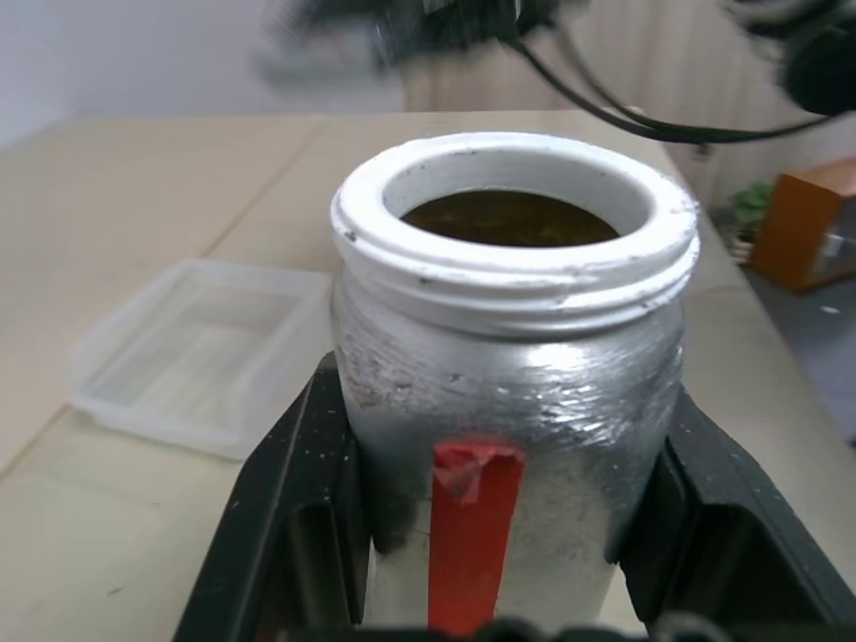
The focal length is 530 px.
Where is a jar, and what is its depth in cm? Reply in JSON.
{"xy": [545, 351], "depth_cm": 5.3}
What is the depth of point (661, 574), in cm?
6.6
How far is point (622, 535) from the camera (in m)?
0.069
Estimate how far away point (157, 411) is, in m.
0.260
